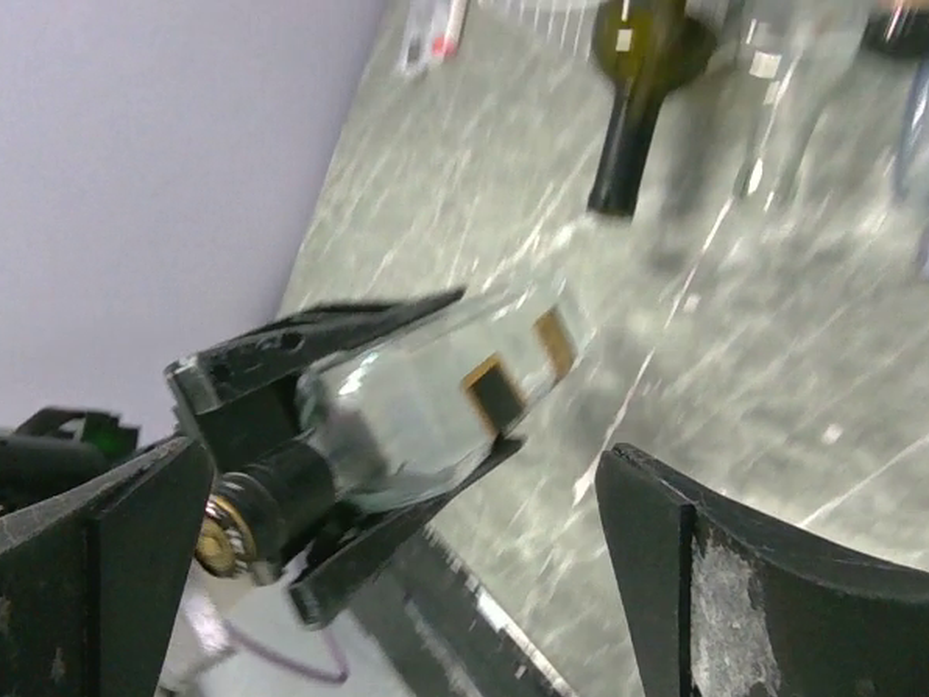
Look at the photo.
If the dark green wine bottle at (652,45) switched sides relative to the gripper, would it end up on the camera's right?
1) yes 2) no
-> 2) no
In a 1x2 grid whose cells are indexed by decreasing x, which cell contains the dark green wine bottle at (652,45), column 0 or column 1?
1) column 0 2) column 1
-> 1) column 0
